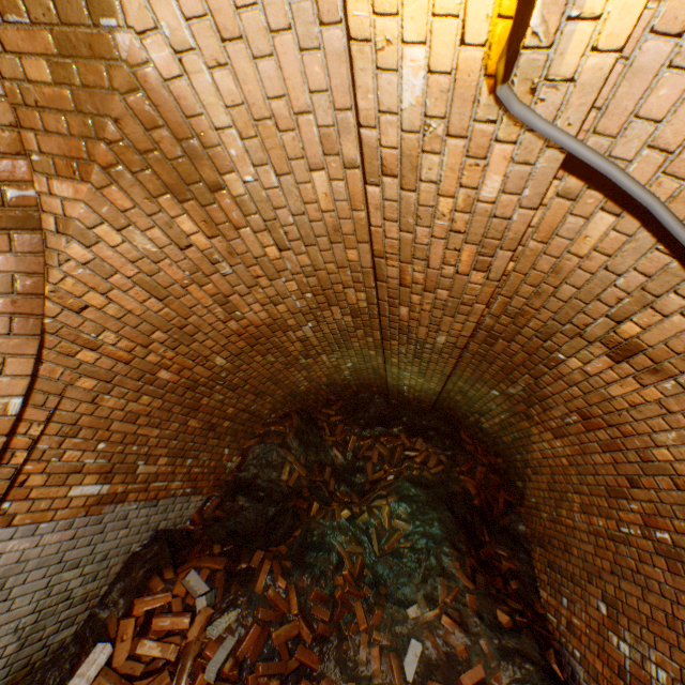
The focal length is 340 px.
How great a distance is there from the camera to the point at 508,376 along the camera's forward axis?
340 cm

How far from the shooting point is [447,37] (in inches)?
41.8

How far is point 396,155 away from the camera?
4.97 ft

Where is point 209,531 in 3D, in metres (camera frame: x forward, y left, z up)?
(4.29, 1.67, -2.36)

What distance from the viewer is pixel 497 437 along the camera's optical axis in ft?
16.6

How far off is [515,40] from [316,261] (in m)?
1.82

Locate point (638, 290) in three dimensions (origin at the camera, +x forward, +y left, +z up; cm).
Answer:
(168, -145, 25)

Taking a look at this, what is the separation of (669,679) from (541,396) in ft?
6.67

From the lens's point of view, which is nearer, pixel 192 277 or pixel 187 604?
pixel 192 277

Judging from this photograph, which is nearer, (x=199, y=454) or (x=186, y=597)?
(x=186, y=597)

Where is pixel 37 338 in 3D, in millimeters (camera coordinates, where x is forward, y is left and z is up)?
(1932, 1717, 21)

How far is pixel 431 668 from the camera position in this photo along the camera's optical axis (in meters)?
3.27

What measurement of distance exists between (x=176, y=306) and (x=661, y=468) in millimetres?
3535

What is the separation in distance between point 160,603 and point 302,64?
14.1 ft

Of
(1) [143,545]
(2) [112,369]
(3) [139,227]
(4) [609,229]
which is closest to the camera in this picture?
(4) [609,229]

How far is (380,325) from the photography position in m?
3.69

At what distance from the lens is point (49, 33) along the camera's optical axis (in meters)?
1.32

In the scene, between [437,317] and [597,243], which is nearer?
[597,243]

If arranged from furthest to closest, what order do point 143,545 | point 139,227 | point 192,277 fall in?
1. point 143,545
2. point 192,277
3. point 139,227

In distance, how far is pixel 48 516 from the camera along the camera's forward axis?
2604 millimetres

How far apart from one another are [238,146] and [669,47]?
1.60 meters

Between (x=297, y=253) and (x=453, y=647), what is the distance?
159 inches

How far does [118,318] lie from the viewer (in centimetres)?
233
